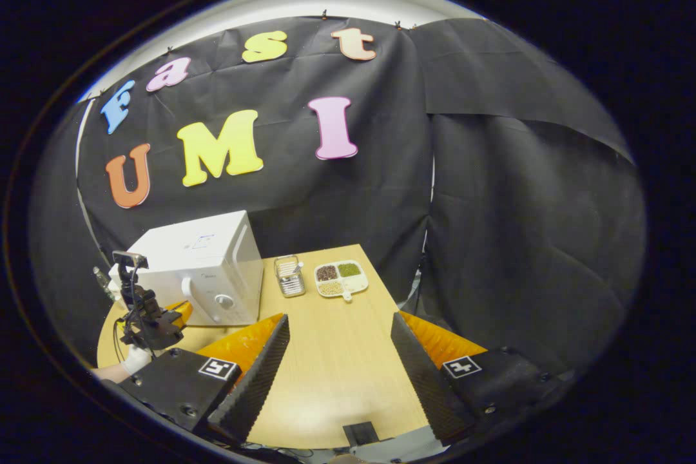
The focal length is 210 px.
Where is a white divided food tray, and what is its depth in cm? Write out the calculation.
Pixel: (354, 282)
Edges: (315, 285), (366, 278)
Span in pixels = √((366 - 315)² + (285 - 278)²) = 51 px
Real span ≈ 16.8 cm
Depth = focal length · real span / span in pixels = 210 · 16.8 / 51 = 69.2 cm
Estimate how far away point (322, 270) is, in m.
0.721
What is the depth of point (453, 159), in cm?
69.2
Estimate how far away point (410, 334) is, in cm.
10.0
